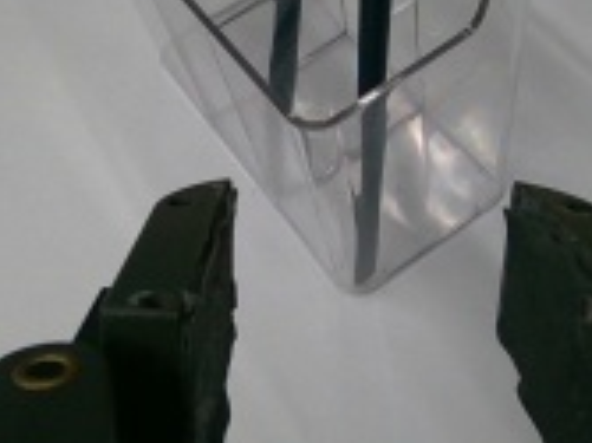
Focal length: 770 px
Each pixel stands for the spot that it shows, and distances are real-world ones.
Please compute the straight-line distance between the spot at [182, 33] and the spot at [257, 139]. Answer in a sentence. The Euclidean distance from the spot at [182, 33] to the spot at [257, 139] measures 1.5 inches.
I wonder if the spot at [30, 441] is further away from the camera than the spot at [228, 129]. no
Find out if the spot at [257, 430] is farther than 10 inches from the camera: no
